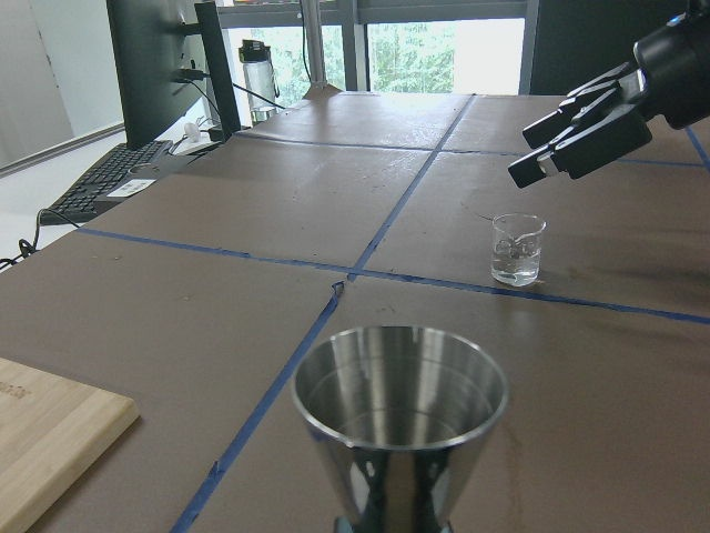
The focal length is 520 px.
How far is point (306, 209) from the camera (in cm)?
69.9
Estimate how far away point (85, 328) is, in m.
0.493
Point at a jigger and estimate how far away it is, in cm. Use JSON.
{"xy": [393, 461], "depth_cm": 15.8}
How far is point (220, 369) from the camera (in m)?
0.432
